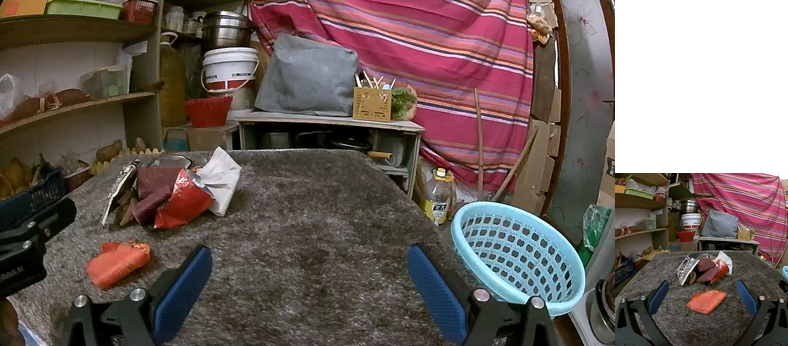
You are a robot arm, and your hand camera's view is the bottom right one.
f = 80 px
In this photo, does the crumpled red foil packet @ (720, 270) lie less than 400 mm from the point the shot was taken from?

Yes.

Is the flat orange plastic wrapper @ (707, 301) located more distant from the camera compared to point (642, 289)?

No.

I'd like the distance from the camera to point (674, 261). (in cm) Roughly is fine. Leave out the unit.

45

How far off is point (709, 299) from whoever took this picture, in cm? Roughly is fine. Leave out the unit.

18

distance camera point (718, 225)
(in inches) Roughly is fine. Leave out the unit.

37

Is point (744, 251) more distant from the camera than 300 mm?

Yes.

